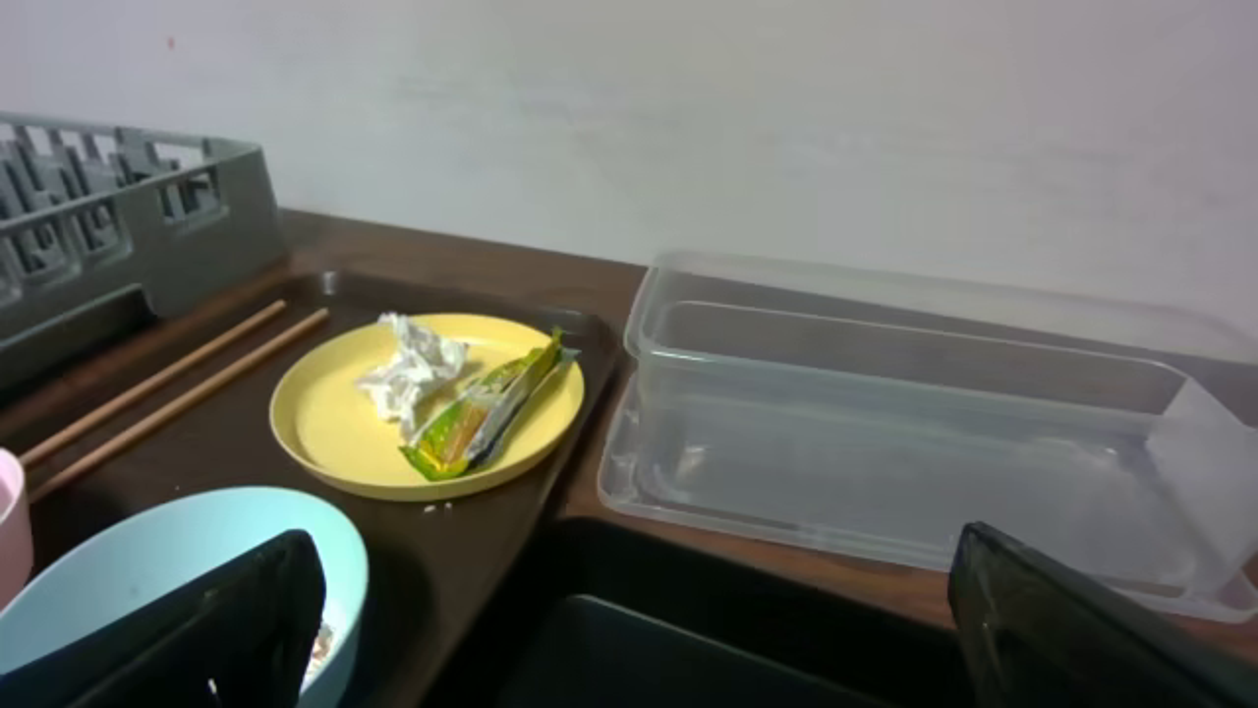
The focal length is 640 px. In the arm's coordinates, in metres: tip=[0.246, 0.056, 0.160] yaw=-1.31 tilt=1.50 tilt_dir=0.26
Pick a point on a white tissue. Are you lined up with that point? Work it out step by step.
White tissue: at (429, 356)
Where the gripper would land, going straight down: below the image
Gap right in the image ≈ -0.121 m
Gap up in the image ≈ 0.283 m
Image right, in the arm's axes = (cos(yaw), sin(yaw)) = (cos(-1.31), sin(-1.31)) = (0.258, -0.966)
Image up, in the arm's axes = (-sin(yaw), cos(yaw)) = (0.966, 0.258)
Move = gap right × image right + gap up × image up = -0.121 × (0.258, -0.966) + 0.283 × (0.966, 0.258) = (0.242, 0.190) m
New position = tip + move = (0.246, 0.056) + (0.242, 0.190) = (0.488, 0.246) m
Length of the move = √(0.242² + 0.190²) = 0.308 m
Lined up (within 0.02 m)? 0.308 ≥ 0.02, so no
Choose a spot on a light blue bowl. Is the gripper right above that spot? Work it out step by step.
Light blue bowl: at (189, 533)
Where the gripper would land, going straight down: below the image
Gap right in the image ≈ -0.176 m
Gap up in the image ≈ 0.125 m
Image right, in the arm's axes = (cos(yaw), sin(yaw)) = (cos(-1.31), sin(-1.31)) = (0.258, -0.966)
Image up, in the arm's axes = (-sin(yaw), cos(yaw)) = (0.966, 0.258)
Move = gap right × image right + gap up × image up = -0.176 × (0.258, -0.966) + 0.125 × (0.966, 0.258) = (0.075, 0.202) m
New position = tip + move = (0.246, 0.056) + (0.075, 0.202) = (0.321, 0.258) m
Length of the move = √(0.075² + 0.202²) = 0.215 m
Lined up (within 0.02 m)? 0.215 ≥ 0.02, so no
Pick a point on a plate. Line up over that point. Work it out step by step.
Plate: at (335, 435)
Where the gripper would land, going straight down: below the image
Gap right in the image ≈ -0.167 m
Gap up in the image ≈ 0.237 m
Image right, in the arm's axes = (cos(yaw), sin(yaw)) = (cos(-1.31), sin(-1.31)) = (0.258, -0.966)
Image up, in the arm's axes = (-sin(yaw), cos(yaw)) = (0.966, 0.258)
Move = gap right × image right + gap up × image up = -0.167 × (0.258, -0.966) + 0.237 × (0.966, 0.258) = (0.186, 0.222) m
New position = tip + move = (0.246, 0.056) + (0.186, 0.222) = (0.432, 0.278) m
Length of the move = √(0.186² + 0.222²) = 0.290 m
Already lined up (within 0.02 m)? 0.290 ≥ 0.02, so no
